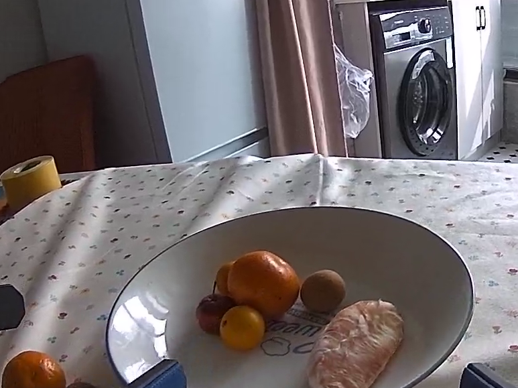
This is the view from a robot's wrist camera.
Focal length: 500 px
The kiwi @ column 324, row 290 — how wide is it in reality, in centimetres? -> 2.8 centimetres wide.
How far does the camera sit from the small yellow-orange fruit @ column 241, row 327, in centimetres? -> It's roughly 27.6 centimetres from the lens.
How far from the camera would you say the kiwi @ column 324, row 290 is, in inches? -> It's 11.8 inches away.
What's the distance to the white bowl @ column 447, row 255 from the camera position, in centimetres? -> Maybe 29.1 centimetres.
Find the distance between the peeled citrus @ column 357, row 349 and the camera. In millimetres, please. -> The peeled citrus @ column 357, row 349 sits about 251 millimetres away.
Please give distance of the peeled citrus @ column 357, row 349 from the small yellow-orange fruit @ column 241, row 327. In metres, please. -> Roughly 0.068 metres in a straight line.
